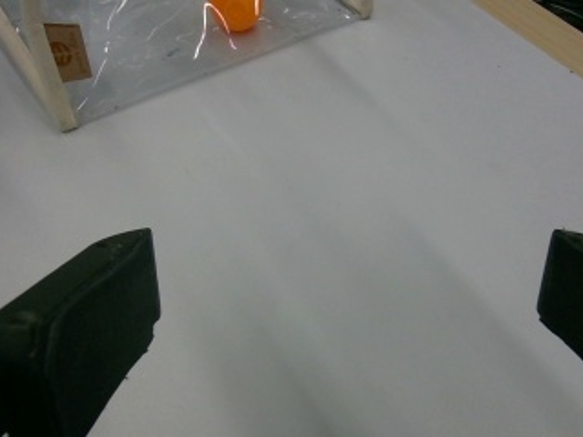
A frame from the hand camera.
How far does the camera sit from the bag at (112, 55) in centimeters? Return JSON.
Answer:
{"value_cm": 28.7}
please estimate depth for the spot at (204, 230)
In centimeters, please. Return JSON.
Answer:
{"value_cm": 21.6}
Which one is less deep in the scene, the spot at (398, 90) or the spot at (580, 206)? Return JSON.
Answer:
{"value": "spot at (580, 206)"}
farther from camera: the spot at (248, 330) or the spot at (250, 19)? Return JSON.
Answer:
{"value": "spot at (250, 19)"}
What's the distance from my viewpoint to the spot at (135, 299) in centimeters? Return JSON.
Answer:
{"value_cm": 7.7}
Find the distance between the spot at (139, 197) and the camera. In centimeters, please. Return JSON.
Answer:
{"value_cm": 22.6}
